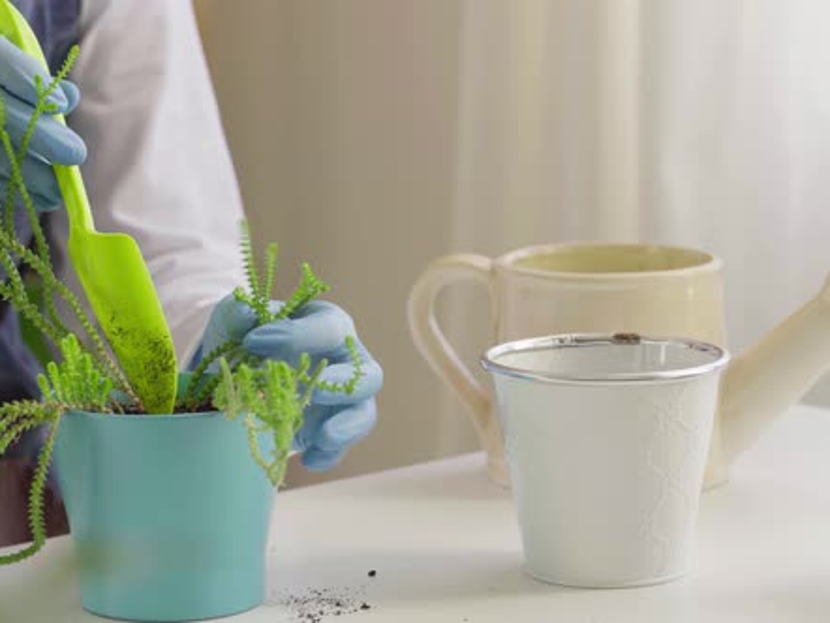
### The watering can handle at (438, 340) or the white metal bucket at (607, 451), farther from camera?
watering can handle

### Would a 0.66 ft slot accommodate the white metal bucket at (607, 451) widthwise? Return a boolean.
true

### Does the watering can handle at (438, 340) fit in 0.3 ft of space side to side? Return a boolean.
true

